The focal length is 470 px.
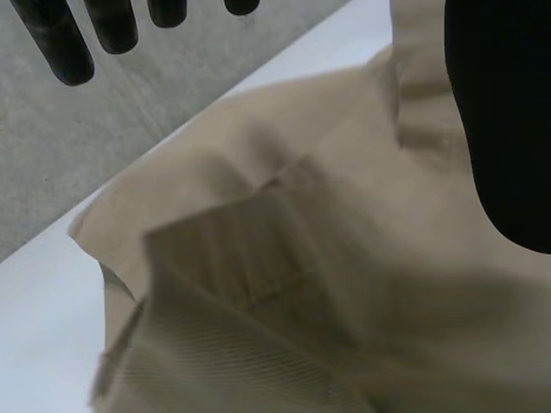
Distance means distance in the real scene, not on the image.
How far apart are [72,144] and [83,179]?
0.05 metres

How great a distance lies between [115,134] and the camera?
62.2cm

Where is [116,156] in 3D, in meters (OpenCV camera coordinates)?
(-0.220, -0.069, 0.629)

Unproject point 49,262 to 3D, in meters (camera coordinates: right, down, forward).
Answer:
(-0.241, 0.059, 0.486)

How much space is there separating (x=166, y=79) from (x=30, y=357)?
0.42 m

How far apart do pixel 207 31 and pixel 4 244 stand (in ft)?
1.31

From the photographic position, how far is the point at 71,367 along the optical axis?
30.5 centimetres

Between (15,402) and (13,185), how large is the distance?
1.133 feet

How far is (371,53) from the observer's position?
497mm

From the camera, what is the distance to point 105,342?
1.012ft

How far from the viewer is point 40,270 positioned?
0.48 meters

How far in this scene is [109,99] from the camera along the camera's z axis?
0.61 meters

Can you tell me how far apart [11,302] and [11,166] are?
198mm

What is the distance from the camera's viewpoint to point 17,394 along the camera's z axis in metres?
0.31

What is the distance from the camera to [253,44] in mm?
702

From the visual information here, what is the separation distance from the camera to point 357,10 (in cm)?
68.9

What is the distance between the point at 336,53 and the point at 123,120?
298 millimetres

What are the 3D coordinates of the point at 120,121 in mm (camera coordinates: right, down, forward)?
(-213, -117, 621)
